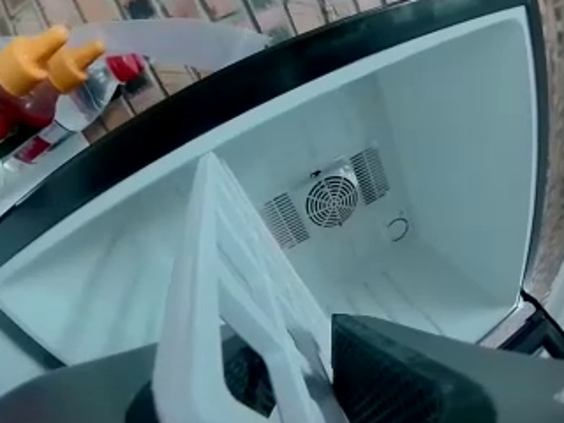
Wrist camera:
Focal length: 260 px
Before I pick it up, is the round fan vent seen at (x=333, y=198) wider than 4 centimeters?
Yes
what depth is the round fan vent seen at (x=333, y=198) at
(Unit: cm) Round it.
38
